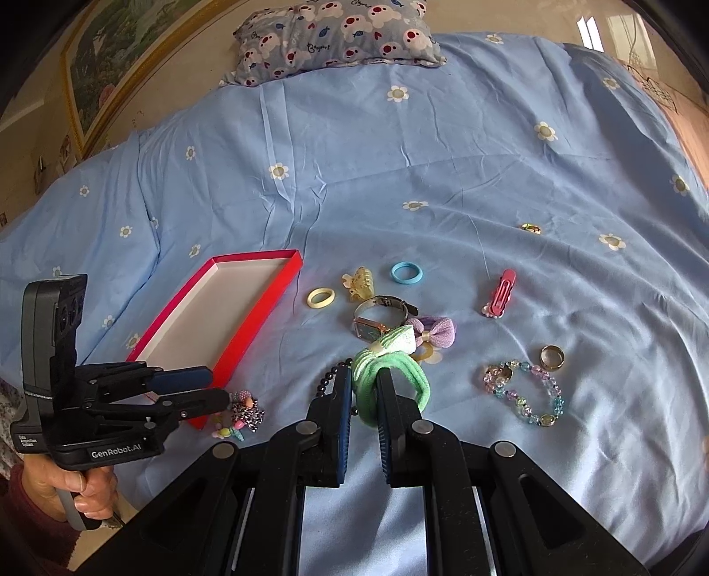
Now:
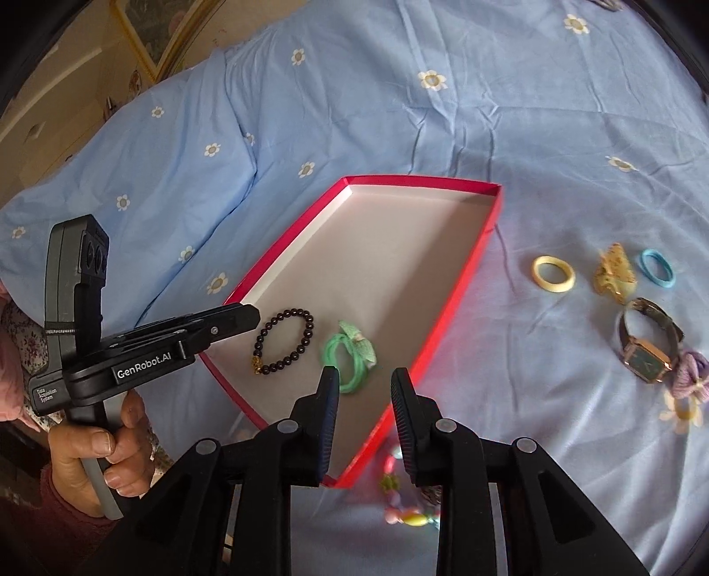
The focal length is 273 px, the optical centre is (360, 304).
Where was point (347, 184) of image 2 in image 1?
[214, 263]
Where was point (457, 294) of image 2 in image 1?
[254, 319]
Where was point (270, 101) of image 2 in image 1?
[170, 190]
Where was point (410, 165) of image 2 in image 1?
[262, 241]
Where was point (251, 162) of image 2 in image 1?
[155, 243]
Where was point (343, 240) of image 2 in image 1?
[208, 301]
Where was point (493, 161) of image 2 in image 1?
[310, 231]
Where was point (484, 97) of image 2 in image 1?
[316, 178]
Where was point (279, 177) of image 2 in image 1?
[176, 256]
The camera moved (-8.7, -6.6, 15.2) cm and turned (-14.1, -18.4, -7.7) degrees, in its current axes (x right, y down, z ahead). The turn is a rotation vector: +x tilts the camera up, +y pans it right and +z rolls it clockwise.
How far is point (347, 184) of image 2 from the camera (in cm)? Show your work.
Match in image 1: (214, 263)
Lens distortion: too large to triangulate
Depth by eye ~ 34.7 cm
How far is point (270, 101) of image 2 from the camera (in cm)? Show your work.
Match in image 1: (170, 190)
Lens distortion: too large to triangulate
Depth by eye ~ 52.9 cm
